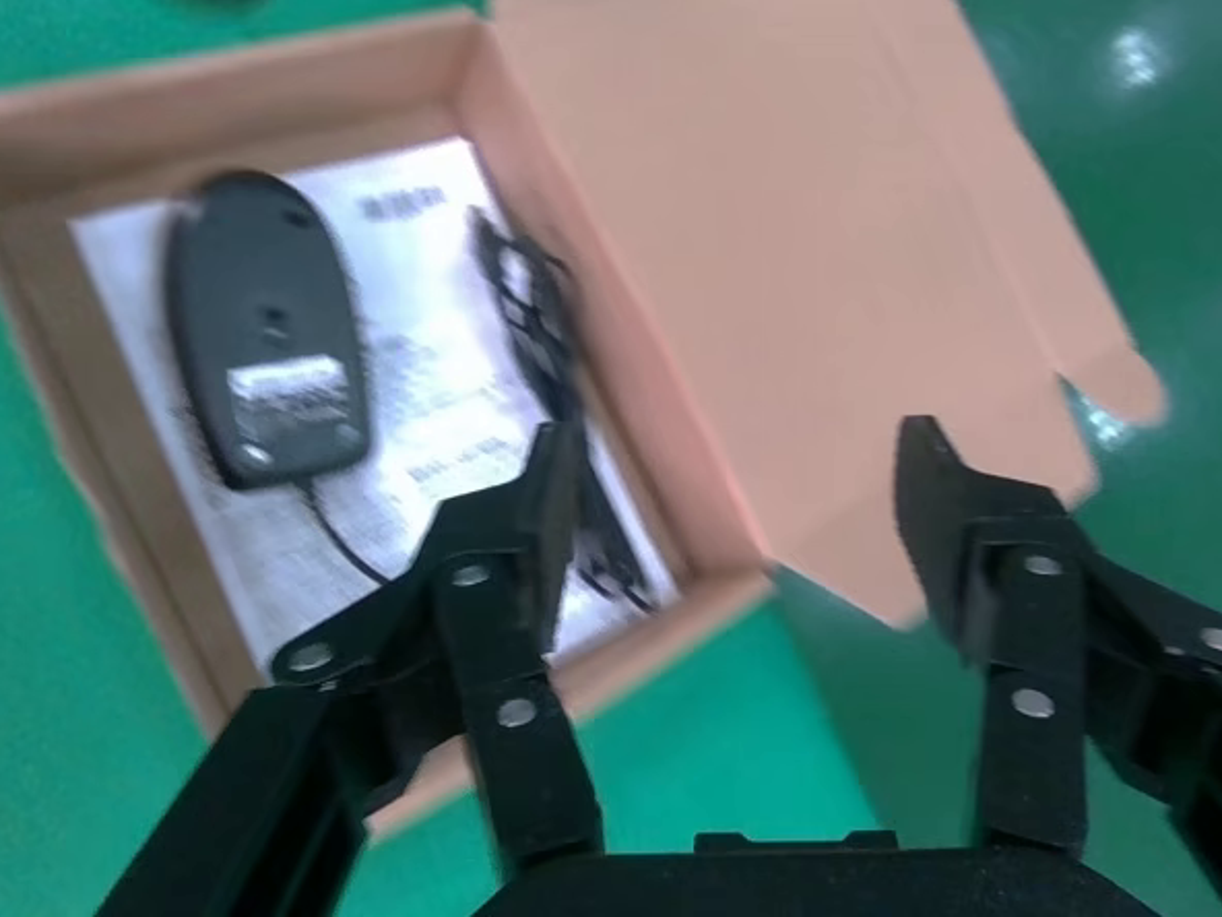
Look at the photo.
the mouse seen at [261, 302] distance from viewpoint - 29.5 centimeters
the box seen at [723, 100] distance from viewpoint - 37.0 centimeters
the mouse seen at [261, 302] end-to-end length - 10.7 centimeters
